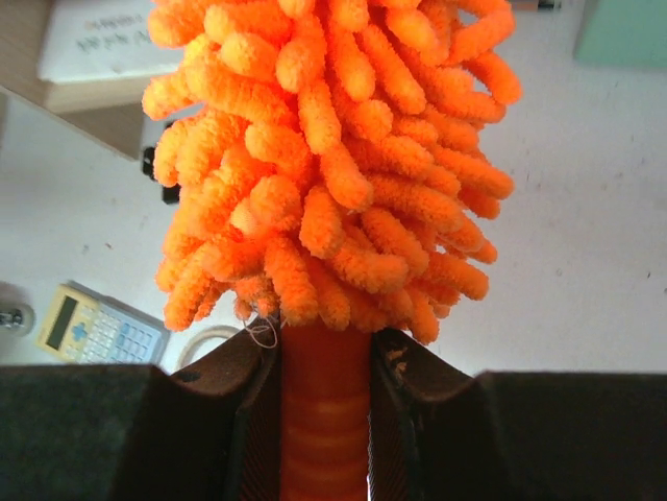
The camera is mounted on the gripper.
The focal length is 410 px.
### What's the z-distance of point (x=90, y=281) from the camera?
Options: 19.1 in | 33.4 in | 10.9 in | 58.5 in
19.1 in

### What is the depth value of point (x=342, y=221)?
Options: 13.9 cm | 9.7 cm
9.7 cm

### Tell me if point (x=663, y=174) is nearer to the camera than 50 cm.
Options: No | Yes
Yes

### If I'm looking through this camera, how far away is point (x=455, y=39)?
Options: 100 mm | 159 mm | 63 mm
100 mm

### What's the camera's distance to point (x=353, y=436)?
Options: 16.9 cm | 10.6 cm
10.6 cm

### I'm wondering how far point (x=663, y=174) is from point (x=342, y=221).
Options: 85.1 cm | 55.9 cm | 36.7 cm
36.7 cm

